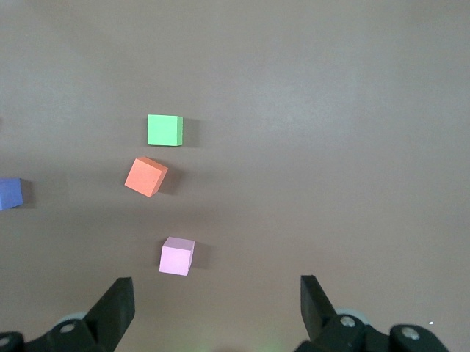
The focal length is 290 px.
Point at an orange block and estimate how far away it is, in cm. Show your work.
Position in the image: (147, 174)
Opposite edges: (130, 168), (161, 183)
Size in the image = sqrt((161 - 130)**2 + (183 - 168)**2) = 34 px
Physical size ~ 6.8 cm
Depth = focal length * physical size / size in the image = 290 * 6.8 / 34 = 58.0 cm
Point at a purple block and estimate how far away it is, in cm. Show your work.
Position in the image: (10, 186)
Opposite edges: (11, 178), (11, 207)
Size in the image = 207 - 178 = 29 px
Physical size ~ 6.5 cm
Depth = focal length * physical size / size in the image = 290 * 6.5 / 29 = 65.0 cm
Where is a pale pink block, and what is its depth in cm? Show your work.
Position in the image: (177, 251)
Opposite edges: (174, 273), (179, 238)
Size in the image = sqrt((179 - 174)**2 + (273 - 238)**2) = 35 px
Physical size ~ 7.8 cm
Depth = focal length * physical size / size in the image = 290 * 7.8 / 35 = 64.6 cm
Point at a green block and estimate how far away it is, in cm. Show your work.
Position in the image: (164, 128)
Opposite edges: (147, 130), (182, 130)
Size in the image = 182 - 147 = 35 px
Physical size ~ 6.9 cm
Depth = focal length * physical size / size in the image = 290 * 6.9 / 35 = 57.2 cm
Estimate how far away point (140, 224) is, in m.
0.67
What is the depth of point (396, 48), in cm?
58.9
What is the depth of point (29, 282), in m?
0.70
